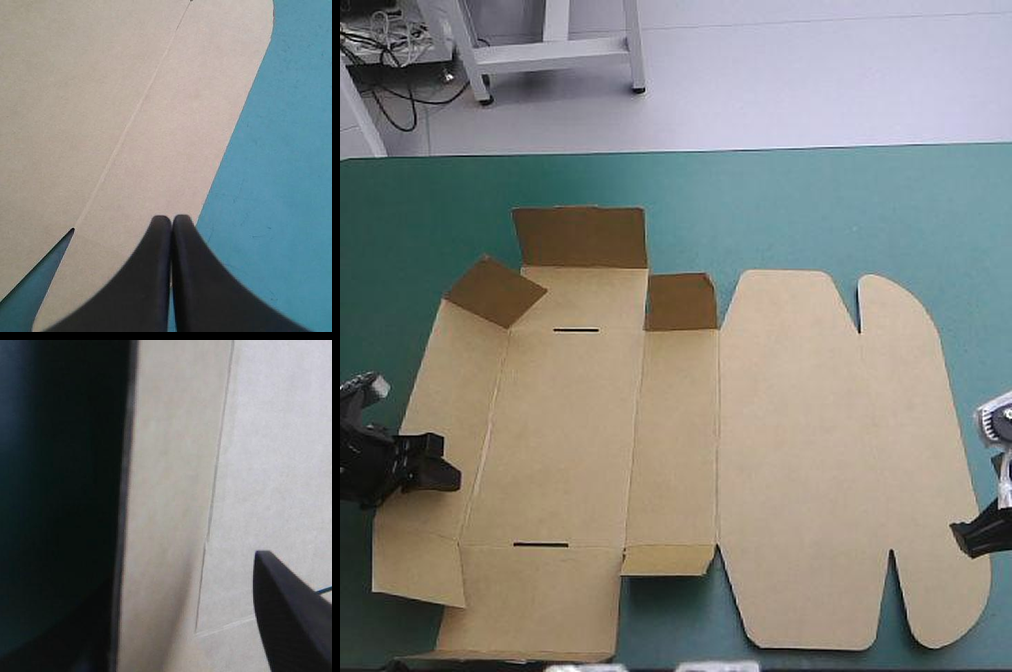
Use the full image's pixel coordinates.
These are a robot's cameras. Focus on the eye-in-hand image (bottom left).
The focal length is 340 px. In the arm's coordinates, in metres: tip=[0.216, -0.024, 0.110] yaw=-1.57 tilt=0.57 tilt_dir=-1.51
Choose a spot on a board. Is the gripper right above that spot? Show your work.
Board: at (308, 464)
Where the gripper would land: (149, 537)
Gap right in the image: about 0.104 m
Gap up in the image: about 0.015 m
Image right, in the arm's axes = (cos(yaw), sin(yaw)) = (cos(-1.57), sin(-1.57)) = (0.001, -1.000)
Image up, in the arm's axes = (-sin(yaw), cos(yaw)) = (1.000, 0.001)
Move = gap right * image right + gap up * image up = 0.104 * (0.001, -1.000) + 0.015 * (1.000, 0.001) = (0.015, -0.104) m
Goal = tip + move = (0.216, -0.024) + (0.015, -0.104) = (0.231, -0.128) m
Distance to move = sqrt(0.015^2 + (-0.104)^2) = 0.105 m
Lined up (within 0.02 m)? 0.105 >= 0.02, so no
